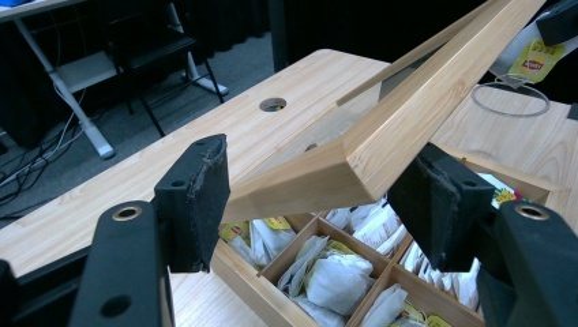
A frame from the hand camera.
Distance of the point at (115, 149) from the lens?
Approx. 65.4 in
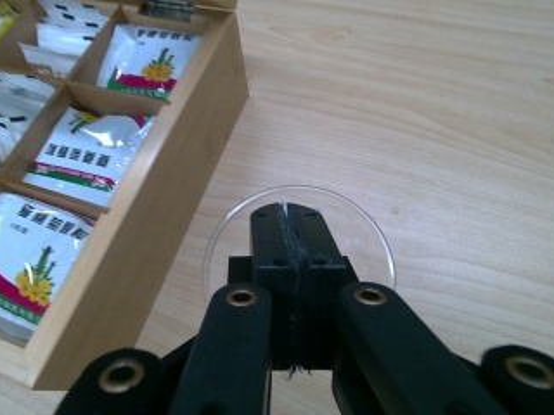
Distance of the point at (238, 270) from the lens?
Approx. 3.5 in
